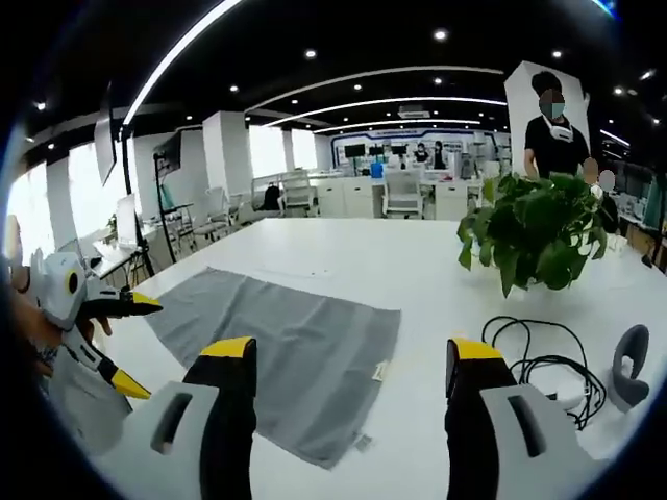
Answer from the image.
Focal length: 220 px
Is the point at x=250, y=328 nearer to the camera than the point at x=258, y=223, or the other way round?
the point at x=250, y=328
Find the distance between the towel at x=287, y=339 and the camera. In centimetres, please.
roughly 39 centimetres
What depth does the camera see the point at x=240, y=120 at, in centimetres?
roughly 401 centimetres
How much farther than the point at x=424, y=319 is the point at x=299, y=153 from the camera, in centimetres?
roughly 543 centimetres
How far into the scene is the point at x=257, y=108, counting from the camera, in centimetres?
roughly 457 centimetres
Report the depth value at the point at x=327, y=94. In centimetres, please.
roughly 437 centimetres
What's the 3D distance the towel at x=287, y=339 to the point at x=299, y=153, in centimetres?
roughly 622 centimetres
